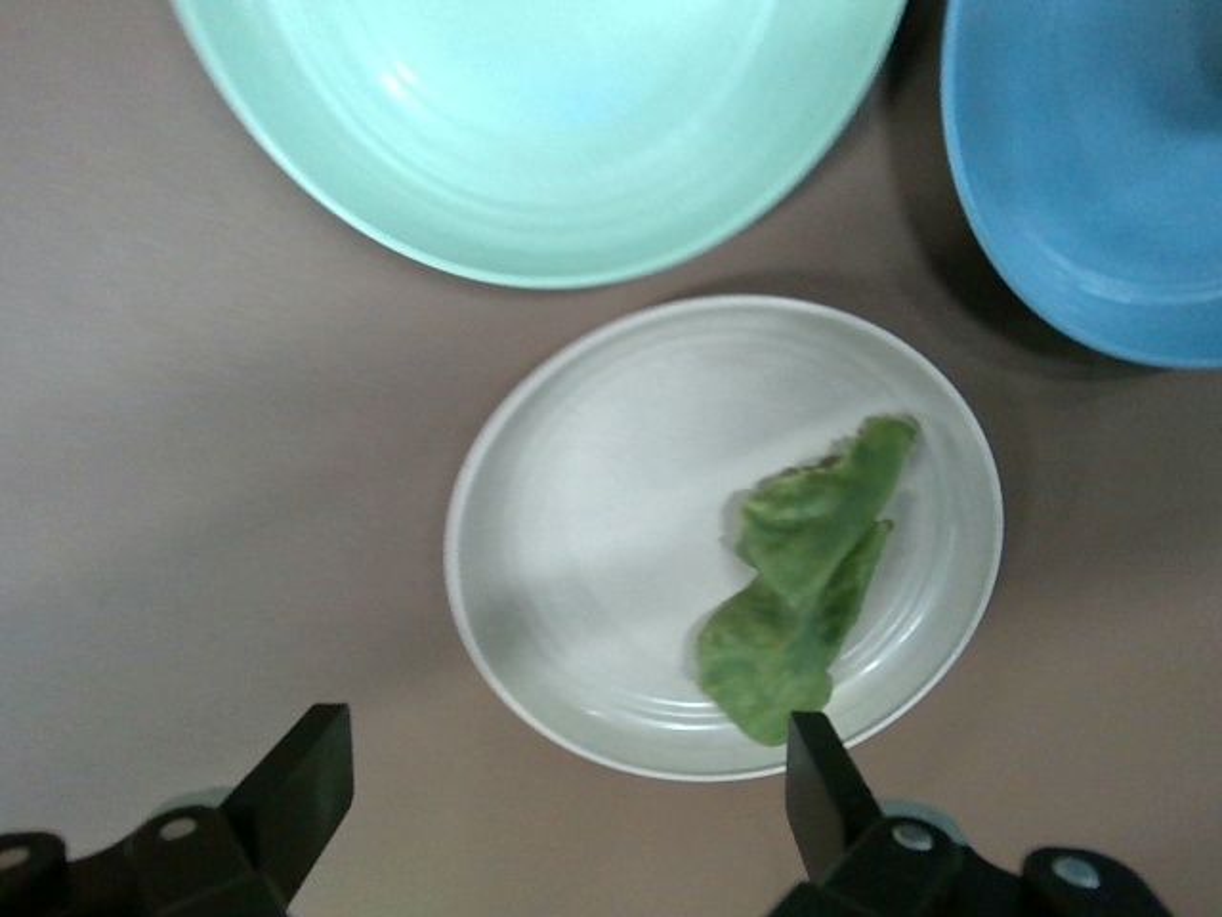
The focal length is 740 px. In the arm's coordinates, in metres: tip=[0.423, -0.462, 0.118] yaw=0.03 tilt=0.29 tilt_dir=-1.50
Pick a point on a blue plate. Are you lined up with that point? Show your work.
Blue plate: at (1083, 104)
Spot straight below the gripper: (583, 511)
Error right in the picture ≈ 0.160 m
Error up in the picture ≈ 0.135 m
Picture right, in the arm's axes = (cos(yaw), sin(yaw)) = (cos(0.03), sin(0.03)) = (1.000, 0.030)
Picture up, in the arm's axes = (-sin(yaw), cos(yaw)) = (-0.030, 1.000)
Move = error right × picture right + error up × picture up = 0.160 × (1.000, 0.030) + 0.135 × (-0.030, 1.000) = (0.156, 0.140) m
New position = tip + move = (0.423, -0.462) + (0.156, 0.140) = (0.579, -0.322) m
Length of the move = √(0.156² + 0.140²) = 0.210 m
Lined up (within 0.02 m)? 0.210 ≥ 0.02, so no
